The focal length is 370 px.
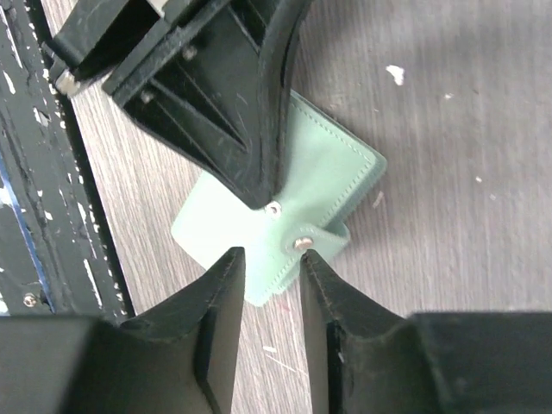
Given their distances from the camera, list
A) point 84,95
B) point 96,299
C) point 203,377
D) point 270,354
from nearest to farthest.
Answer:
point 203,377 < point 84,95 < point 270,354 < point 96,299

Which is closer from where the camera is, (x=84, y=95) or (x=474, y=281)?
(x=474, y=281)

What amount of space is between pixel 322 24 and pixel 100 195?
172mm

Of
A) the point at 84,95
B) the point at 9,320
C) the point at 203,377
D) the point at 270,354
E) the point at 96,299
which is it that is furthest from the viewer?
the point at 96,299

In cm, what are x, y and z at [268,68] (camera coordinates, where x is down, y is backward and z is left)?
(-4.6, -12.5, 0.2)

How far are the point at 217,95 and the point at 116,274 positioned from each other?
17.4cm

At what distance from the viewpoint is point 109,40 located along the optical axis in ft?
0.388

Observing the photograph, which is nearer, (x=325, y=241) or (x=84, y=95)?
(x=325, y=241)

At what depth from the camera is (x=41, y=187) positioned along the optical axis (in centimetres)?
25.4

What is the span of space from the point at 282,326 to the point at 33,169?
0.198m

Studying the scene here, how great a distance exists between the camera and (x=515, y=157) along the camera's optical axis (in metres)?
0.181

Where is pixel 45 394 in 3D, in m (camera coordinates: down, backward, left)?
(0.015, -0.030, 0.019)

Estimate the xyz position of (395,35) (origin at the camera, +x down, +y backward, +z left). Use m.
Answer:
(-0.082, -0.179, -0.057)

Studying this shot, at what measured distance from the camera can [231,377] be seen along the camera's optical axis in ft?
0.369

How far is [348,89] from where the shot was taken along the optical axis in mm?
191

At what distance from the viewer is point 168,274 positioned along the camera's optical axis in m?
0.251

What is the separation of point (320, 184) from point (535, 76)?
0.361 feet

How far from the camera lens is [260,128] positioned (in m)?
0.150

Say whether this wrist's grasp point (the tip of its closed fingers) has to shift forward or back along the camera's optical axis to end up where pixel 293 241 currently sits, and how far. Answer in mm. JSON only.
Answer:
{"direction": "forward", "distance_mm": 37}

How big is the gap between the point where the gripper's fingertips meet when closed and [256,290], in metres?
0.059

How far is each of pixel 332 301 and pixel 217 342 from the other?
0.029 metres

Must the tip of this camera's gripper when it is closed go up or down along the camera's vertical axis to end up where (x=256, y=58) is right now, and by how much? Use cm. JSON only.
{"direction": "up", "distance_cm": 7.1}

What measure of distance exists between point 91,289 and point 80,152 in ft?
0.328

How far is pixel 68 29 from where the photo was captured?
0.374ft

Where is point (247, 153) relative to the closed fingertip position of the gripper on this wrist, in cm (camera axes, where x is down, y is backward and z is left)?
(-4.2, -1.1, 1.0)

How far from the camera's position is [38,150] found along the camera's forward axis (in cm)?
24.6

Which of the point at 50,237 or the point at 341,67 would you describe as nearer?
the point at 341,67
